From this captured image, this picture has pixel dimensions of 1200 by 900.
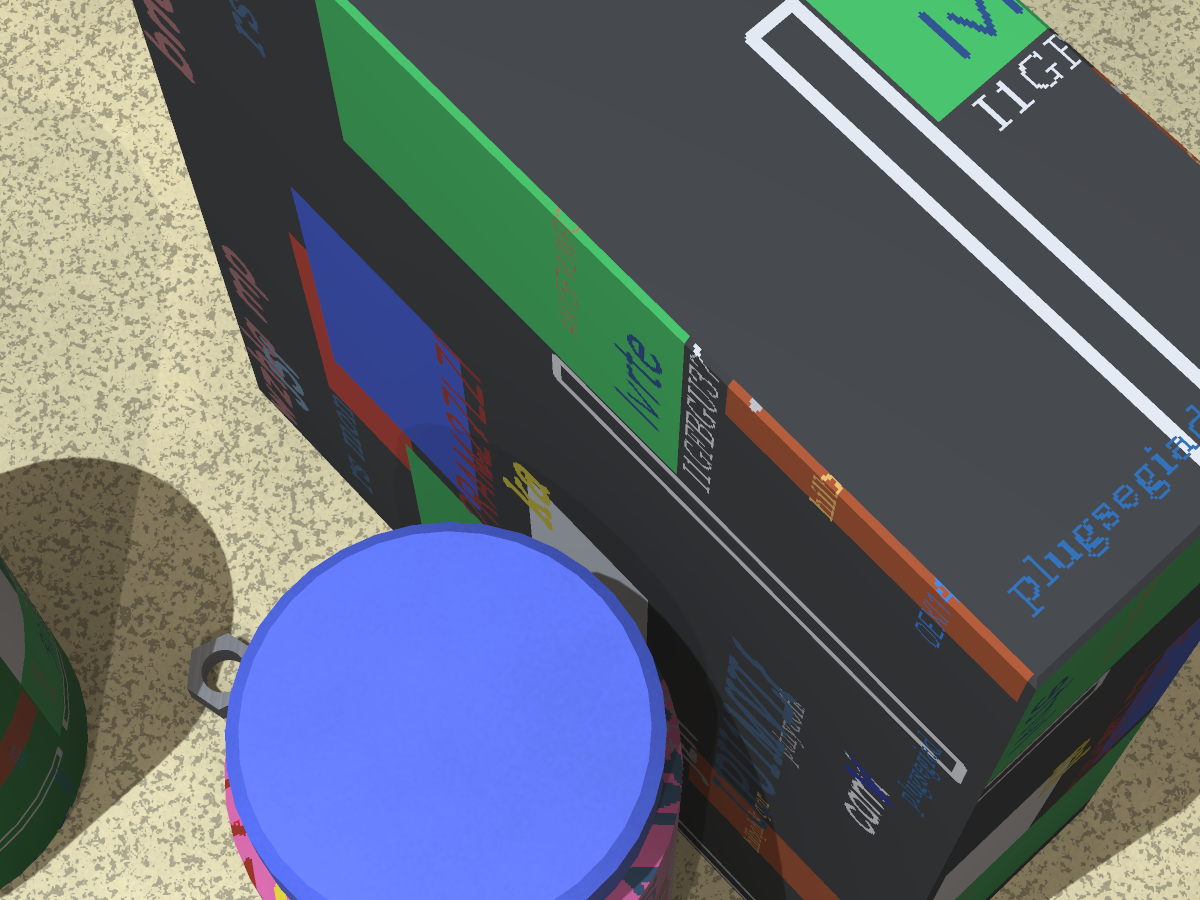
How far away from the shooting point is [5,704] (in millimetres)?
440

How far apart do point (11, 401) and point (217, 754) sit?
0.273 feet

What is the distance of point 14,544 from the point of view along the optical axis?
0.522m

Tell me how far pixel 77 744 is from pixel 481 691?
16.0 centimetres

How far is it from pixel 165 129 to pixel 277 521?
8.8 cm

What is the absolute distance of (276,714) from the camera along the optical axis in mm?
355

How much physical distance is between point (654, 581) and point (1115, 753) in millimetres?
107

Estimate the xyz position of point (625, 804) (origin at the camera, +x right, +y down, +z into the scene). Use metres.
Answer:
(0.003, 0.046, 0.351)

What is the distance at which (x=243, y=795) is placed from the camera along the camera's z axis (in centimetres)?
35.2

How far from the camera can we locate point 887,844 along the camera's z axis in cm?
38.0

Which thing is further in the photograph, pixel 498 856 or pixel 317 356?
pixel 317 356

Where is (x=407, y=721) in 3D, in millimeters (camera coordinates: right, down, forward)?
(-25, 35, 355)

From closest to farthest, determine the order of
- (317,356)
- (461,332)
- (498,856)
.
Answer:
(498,856), (461,332), (317,356)

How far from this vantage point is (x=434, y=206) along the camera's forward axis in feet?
1.113

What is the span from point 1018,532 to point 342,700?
0.106 metres

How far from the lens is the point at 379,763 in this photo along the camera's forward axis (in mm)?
353

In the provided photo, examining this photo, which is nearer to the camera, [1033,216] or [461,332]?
[1033,216]

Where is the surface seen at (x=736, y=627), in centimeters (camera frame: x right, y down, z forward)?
(1.8, 2.4, 36.4)

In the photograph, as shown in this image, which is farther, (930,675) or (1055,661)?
(930,675)

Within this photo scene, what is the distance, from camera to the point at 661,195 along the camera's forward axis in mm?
303

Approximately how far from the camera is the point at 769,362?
11.63 inches

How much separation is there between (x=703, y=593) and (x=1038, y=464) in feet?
0.273

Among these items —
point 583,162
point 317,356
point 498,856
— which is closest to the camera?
point 583,162
